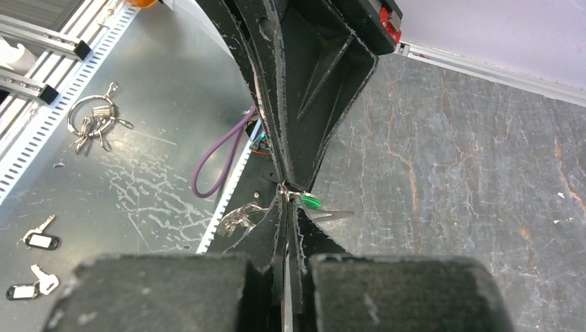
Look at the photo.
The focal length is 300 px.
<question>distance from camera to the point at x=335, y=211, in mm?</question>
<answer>474 millimeters.</answer>
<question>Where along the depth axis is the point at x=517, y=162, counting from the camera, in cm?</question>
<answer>49.6 centimeters.</answer>
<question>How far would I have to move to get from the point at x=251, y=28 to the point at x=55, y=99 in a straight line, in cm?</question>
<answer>Approximately 60.1 centimeters.</answer>
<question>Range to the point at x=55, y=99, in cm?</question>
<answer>Close to 55.1 centimeters.</answer>
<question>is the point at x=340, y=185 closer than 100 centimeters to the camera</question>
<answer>Yep</answer>
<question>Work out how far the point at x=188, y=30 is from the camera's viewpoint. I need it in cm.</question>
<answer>The camera is 60.2 centimeters from the point at x=188, y=30.</answer>
